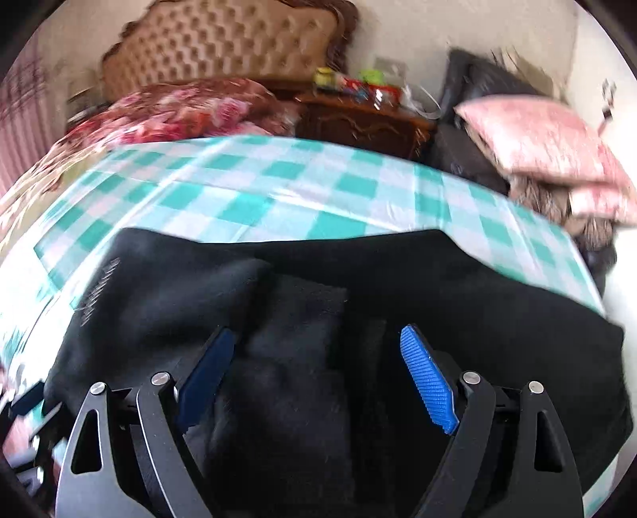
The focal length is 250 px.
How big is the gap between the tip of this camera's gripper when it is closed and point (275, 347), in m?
0.028

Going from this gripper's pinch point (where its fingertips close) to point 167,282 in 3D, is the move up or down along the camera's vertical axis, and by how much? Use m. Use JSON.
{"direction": "up", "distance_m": 0.025}

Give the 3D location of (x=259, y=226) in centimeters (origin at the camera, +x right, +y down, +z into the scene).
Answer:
(-6.7, -4.2, 26.2)

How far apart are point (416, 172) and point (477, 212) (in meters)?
0.129

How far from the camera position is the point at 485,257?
26.0cm

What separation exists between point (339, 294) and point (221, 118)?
0.914 m

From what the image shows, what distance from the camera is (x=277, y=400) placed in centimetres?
10.8

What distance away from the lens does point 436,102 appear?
34.59 inches

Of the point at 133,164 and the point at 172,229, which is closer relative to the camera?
the point at 172,229

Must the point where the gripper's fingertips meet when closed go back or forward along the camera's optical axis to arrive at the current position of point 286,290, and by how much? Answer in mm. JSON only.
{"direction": "forward", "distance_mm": 24}

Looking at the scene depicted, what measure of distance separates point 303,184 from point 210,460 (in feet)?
1.057

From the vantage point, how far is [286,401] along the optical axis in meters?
0.107

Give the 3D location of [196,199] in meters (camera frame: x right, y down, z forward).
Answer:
(-0.168, -0.090, 0.295)

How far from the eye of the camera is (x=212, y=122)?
0.719 meters

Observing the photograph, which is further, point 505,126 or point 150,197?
point 505,126

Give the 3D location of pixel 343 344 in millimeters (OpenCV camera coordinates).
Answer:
(14, 47, 140)

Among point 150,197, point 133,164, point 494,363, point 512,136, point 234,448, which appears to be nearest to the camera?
point 234,448

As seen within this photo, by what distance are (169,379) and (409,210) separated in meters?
0.315

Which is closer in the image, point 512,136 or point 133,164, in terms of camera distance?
point 133,164

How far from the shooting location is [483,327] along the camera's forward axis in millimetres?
170

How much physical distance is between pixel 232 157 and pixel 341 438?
0.430 meters

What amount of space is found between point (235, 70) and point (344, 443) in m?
1.607

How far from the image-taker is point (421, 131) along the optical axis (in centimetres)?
82.6

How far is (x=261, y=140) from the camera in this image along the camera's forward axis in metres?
0.440

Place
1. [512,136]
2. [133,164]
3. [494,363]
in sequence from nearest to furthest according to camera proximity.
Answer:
[494,363], [133,164], [512,136]

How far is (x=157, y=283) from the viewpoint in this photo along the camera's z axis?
150 mm

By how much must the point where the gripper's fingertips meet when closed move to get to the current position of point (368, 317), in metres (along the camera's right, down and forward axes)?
(0.033, 0.000, 0.041)
